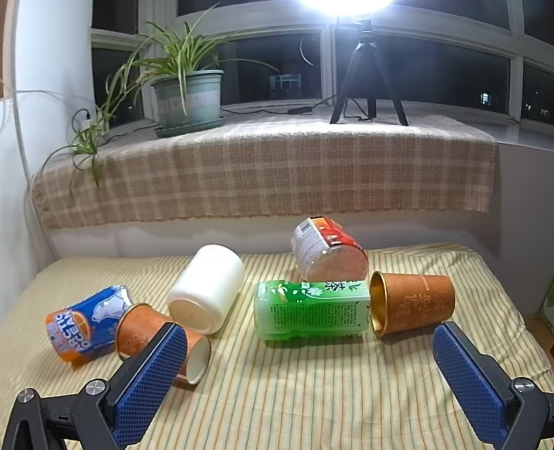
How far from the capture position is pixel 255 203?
0.46m

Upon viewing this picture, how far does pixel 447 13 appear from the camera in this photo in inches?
31.67

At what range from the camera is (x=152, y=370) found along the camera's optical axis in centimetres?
8.2

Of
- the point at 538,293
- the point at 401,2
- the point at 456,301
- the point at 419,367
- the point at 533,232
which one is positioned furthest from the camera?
the point at 401,2

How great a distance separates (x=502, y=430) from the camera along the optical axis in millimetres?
44

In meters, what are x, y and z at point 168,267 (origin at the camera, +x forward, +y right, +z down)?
(0.463, -0.183, 0.068)

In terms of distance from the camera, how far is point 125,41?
2.606 feet

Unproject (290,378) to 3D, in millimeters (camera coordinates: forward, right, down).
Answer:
(259, 11, 150)

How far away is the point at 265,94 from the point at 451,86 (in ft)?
2.59

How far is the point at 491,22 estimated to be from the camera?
30.79 inches

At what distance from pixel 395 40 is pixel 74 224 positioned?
1.22 metres

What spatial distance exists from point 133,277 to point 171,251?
9.3cm

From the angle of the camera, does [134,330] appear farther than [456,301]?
No

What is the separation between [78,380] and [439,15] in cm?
146.9

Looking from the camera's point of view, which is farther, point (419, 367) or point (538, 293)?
point (538, 293)

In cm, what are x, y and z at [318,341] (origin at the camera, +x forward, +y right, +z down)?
(30.0, 4.4, 12.7)

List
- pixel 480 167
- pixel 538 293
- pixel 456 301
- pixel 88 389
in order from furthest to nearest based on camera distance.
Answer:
pixel 538 293
pixel 480 167
pixel 456 301
pixel 88 389

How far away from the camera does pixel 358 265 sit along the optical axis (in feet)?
1.10

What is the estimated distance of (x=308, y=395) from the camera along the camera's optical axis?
23.8cm

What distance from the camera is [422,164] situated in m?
0.40

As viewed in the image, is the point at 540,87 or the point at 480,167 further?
the point at 540,87

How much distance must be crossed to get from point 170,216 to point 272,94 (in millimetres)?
832
